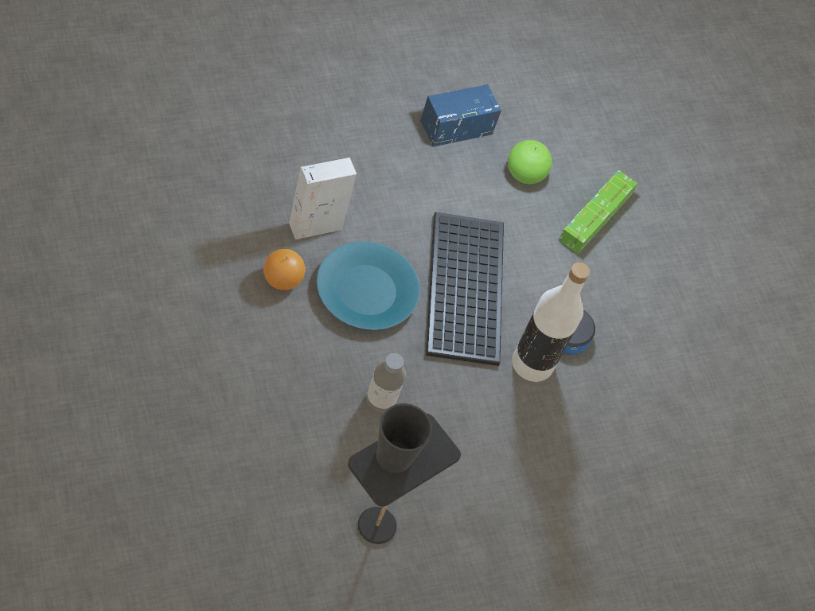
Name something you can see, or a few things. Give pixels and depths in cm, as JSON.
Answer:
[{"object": "bottle", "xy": [551, 327], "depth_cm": 246.9}]

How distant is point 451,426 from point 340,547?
0.976 feet

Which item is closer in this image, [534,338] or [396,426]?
[396,426]

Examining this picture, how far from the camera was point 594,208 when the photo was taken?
2795 mm

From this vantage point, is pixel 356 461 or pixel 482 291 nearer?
pixel 356 461

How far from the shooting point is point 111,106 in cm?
276.1

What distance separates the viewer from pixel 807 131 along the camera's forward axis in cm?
304.8

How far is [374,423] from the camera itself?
2.52 meters

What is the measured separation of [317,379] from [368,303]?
0.18 metres

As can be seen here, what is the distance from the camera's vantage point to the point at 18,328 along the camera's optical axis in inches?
97.91

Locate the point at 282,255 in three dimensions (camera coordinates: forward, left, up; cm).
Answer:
(258.0, 21.4, 8.5)

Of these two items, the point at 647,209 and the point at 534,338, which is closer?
the point at 534,338

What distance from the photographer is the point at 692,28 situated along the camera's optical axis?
314.3 cm

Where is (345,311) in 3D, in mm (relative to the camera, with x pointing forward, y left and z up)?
(2610, 107, -10)

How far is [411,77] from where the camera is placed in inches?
115.37

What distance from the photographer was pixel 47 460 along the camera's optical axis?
237.5 cm

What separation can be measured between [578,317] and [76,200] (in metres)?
0.90

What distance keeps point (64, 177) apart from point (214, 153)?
27.3 centimetres
